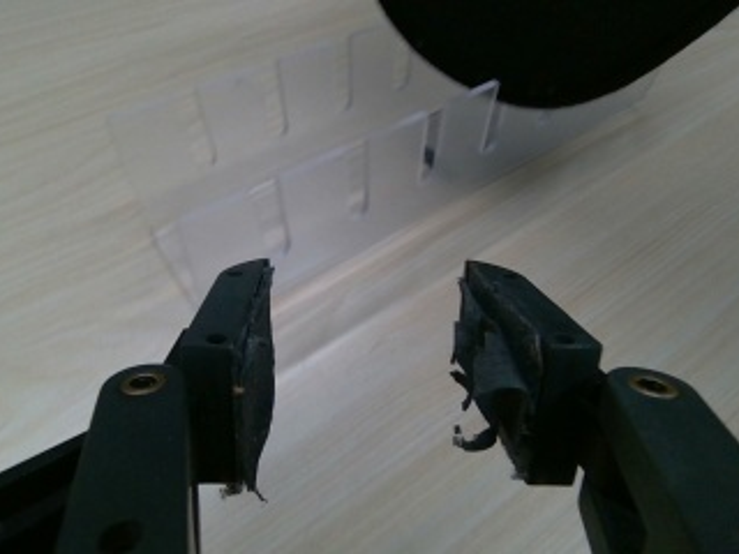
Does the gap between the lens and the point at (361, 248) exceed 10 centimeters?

yes

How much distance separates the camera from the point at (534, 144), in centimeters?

27.6 centimeters

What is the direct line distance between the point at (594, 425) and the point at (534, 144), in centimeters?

22.7 centimeters

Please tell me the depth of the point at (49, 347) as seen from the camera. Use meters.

0.198 meters

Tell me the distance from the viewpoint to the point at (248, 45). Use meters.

0.346 meters

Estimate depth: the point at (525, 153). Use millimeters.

277 millimeters

